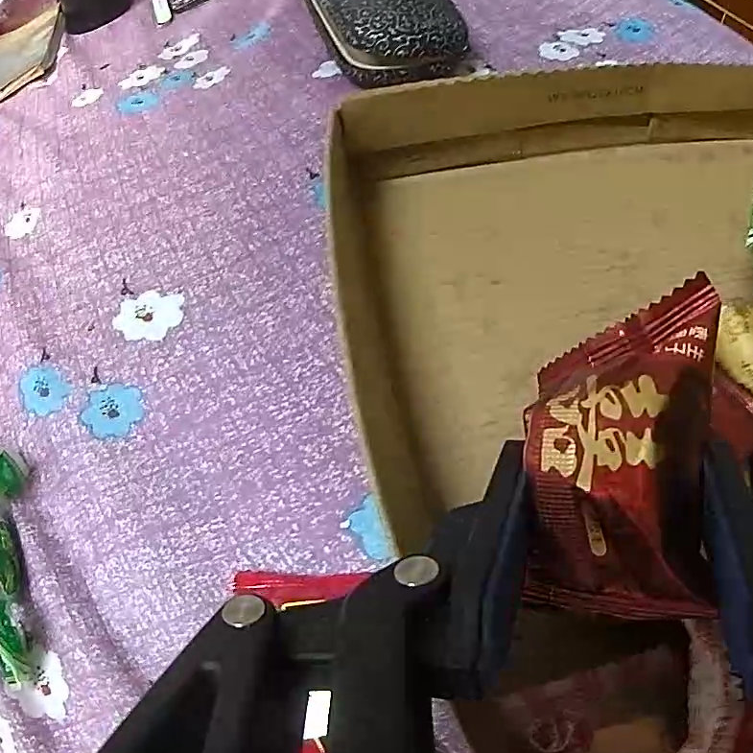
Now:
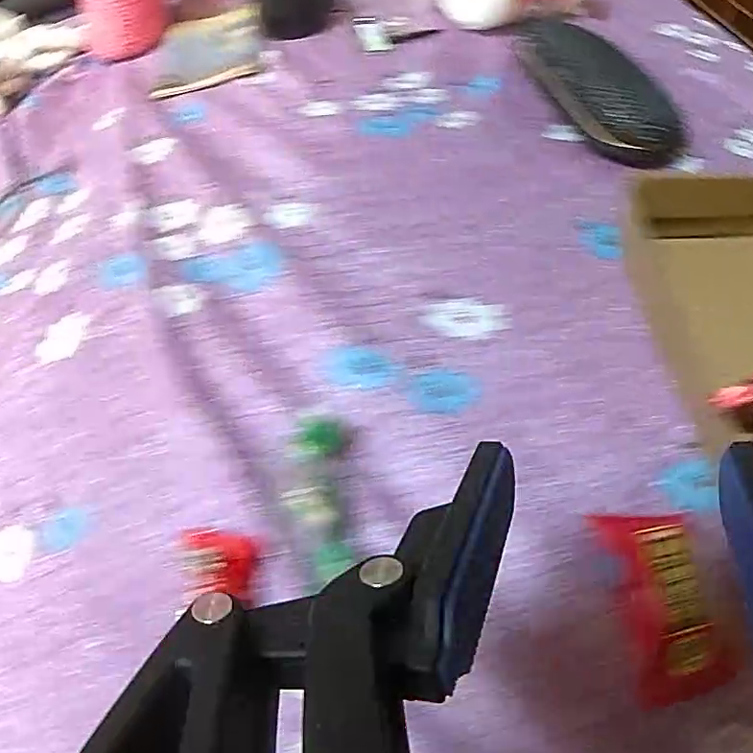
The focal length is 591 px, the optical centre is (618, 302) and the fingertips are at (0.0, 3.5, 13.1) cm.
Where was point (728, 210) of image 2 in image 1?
[498, 123]
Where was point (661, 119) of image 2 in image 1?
[433, 28]
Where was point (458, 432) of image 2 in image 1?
[120, 461]
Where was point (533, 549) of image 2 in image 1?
[176, 619]
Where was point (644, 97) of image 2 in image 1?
[418, 9]
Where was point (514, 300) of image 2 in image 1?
[210, 283]
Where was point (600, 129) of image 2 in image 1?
[359, 54]
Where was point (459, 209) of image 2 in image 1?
[180, 181]
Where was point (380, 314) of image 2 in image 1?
[73, 322]
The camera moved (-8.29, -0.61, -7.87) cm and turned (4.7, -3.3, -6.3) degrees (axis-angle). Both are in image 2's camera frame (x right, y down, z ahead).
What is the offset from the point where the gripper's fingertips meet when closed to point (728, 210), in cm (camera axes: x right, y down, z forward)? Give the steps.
In image 1: (498, 123)
Lens distortion: small
Corrected for the turn = (498, 123) rotated by (-4.7, 3.3, 6.3) degrees = (552, 166)
Disparity in x = 552 − 728 = -176 px
Pixels from centre = 552 − 618 = -66 px
Depth = (focal length × move right − pixels from centre × move ahead) ÷ disparity = (591 × (-8.29) − (-66) × (-7.87)) ÷ (-176) = (-4899.39 − 519.42) ÷ (-176) = -5418.81 ÷ (-176) = 30.8 cm
Right of the camera ≈ 5.9 cm
Down from the camera ≈ -4.9 cm
From the fingertips = (right, down, depth) − fingertips = (5.9, -4.9, 30.8) − (0.0, 3.5, 13.1) = (5.9, -8.4, 17.7) cm
Between the fingers? no
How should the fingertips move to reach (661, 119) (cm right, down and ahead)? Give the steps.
In image 1: (433, 28)
Lens distortion: too large to triangulate
Depth by eye ≈ 32.8 cm
Right of the camera ≈ 2.5 cm
Down from the camera ≈ -10.6 cm
From the fingertips = (right, down, depth) − fingertips = (2.5, -10.6, 32.8) − (0.0, 3.5, 13.1) = (2.5, -14.1, 19.7) cm
Between the fingers? no
